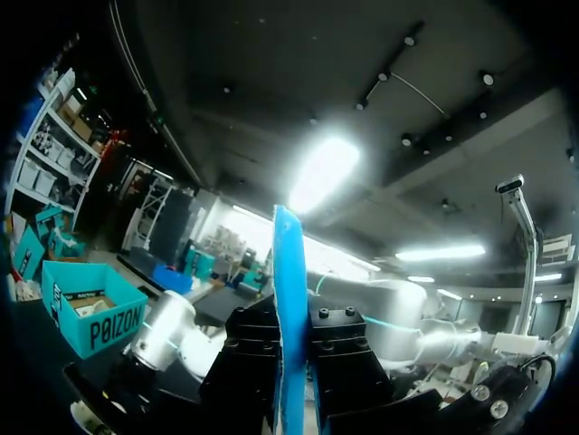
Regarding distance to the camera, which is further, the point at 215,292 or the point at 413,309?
the point at 215,292

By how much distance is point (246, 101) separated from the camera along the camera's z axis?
257.6 cm

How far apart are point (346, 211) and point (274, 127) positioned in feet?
8.197

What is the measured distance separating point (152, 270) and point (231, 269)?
4.653m

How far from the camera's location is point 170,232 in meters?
1.575

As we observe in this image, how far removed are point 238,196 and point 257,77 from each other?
4.537m

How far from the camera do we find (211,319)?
108.8 cm

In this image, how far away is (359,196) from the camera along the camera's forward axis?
3724 millimetres

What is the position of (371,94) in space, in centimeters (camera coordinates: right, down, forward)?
(88.4, -149.7, 172.8)

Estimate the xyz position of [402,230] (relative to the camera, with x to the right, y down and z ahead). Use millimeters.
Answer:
(2738, 180, 4371)

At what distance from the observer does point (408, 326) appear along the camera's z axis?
27.6 centimetres

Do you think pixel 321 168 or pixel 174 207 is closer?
pixel 174 207

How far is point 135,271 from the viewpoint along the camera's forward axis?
1.104 meters

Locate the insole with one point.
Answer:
[289, 309]

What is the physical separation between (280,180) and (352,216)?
208.4 cm

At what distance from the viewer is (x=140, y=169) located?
348.0cm

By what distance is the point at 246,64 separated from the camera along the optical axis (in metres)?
1.857

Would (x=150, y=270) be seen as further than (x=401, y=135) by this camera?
No
